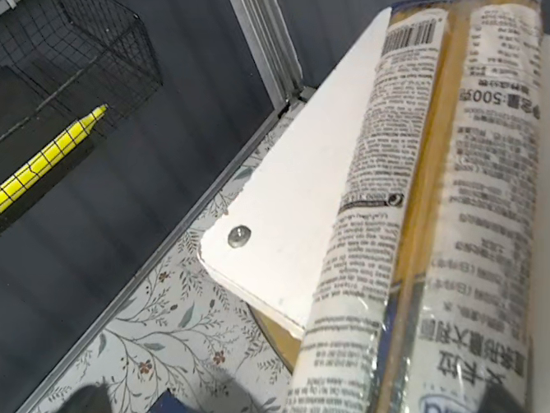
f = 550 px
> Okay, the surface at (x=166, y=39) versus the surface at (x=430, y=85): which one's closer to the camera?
surface at (x=430, y=85)
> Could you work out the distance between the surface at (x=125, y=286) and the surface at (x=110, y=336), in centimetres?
10.4
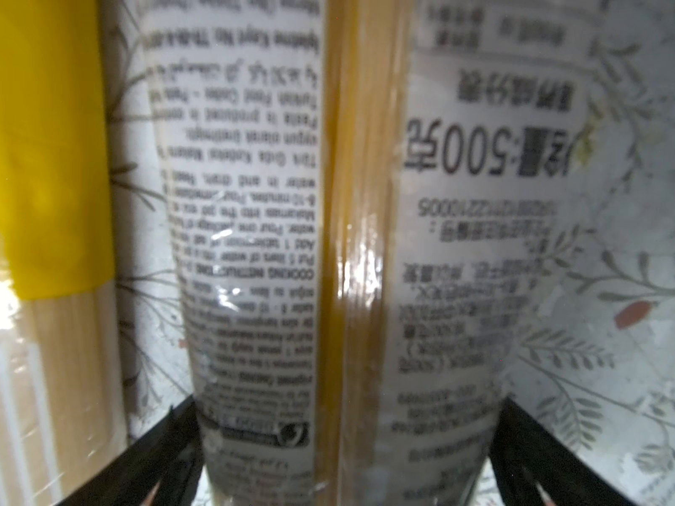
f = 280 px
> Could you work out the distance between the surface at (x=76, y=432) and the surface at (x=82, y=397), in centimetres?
1.0
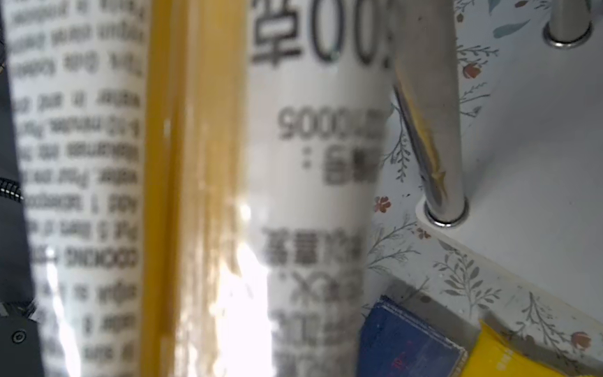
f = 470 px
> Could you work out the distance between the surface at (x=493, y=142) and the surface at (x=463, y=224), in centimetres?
6.5
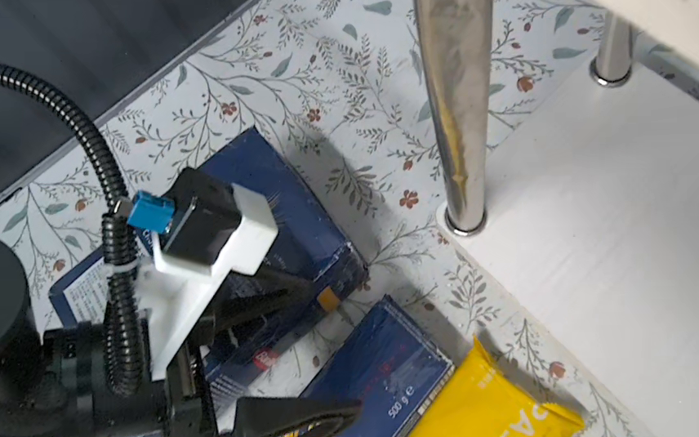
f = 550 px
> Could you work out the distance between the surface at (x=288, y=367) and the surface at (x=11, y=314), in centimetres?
26.1
